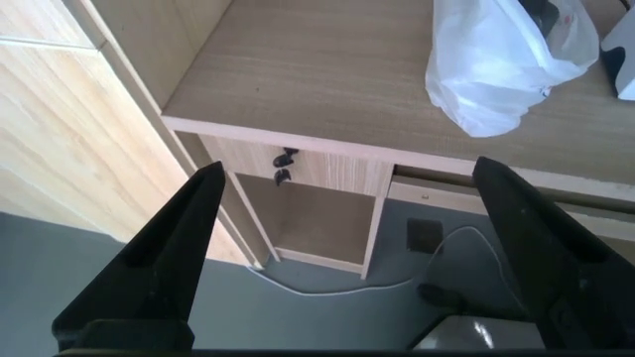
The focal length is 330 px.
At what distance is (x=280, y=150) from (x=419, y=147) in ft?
0.64

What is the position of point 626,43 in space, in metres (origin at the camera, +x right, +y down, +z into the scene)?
(0.397, -0.183, 0.411)

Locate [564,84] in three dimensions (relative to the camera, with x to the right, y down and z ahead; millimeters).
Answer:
(342, -140, 443)

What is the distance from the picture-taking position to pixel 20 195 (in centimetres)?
82.8

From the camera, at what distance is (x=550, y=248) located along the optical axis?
0.283 feet

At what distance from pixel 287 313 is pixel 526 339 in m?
0.70

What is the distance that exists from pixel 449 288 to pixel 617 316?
1.04 m

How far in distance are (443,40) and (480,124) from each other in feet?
0.34

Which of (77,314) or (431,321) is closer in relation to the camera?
(77,314)

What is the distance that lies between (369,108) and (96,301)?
0.40m

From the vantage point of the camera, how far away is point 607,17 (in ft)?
1.70

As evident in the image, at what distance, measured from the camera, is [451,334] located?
0.94 m

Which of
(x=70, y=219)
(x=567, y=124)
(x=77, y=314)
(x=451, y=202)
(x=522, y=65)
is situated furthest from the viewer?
(x=70, y=219)

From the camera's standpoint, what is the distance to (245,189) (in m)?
0.68

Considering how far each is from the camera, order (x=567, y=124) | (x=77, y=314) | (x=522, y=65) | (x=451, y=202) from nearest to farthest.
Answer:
(x=77, y=314)
(x=522, y=65)
(x=567, y=124)
(x=451, y=202)

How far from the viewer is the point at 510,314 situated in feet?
3.15

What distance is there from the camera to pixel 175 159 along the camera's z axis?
1.686 feet

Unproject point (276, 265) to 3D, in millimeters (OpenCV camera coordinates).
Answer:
(-139, 269, 1077)

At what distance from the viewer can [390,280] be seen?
103.0 centimetres

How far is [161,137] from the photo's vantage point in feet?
1.54

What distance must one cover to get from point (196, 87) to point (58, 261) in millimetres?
1121

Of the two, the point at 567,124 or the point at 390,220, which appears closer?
the point at 567,124
